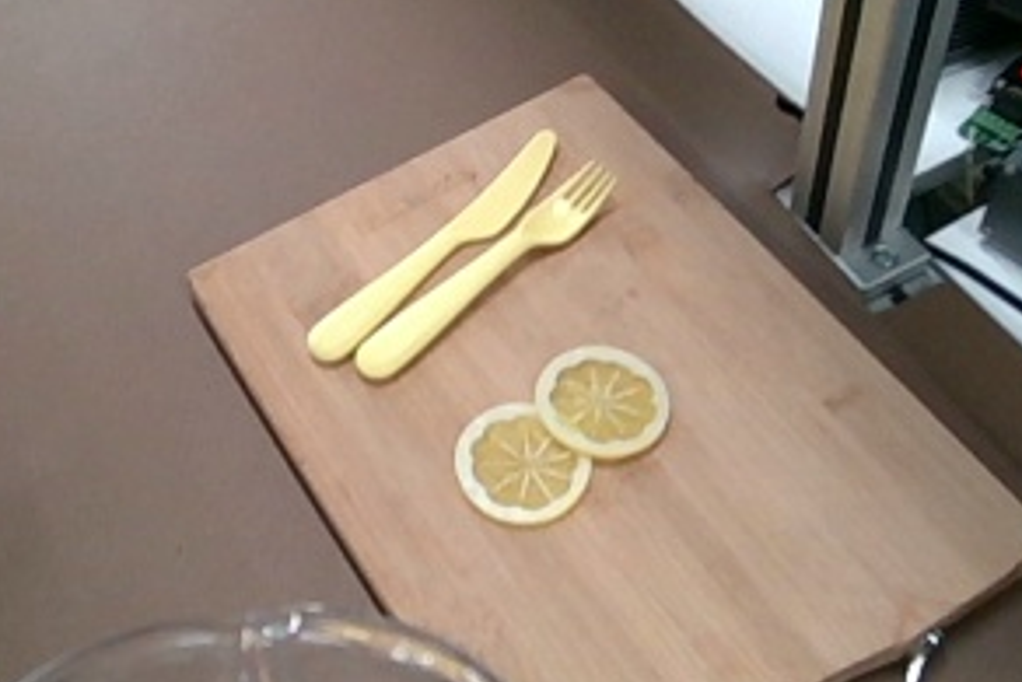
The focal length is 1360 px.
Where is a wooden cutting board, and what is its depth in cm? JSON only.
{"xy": [736, 568], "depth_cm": 54.4}
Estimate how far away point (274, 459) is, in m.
0.620
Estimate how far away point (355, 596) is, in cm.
57.4
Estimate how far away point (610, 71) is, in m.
0.747
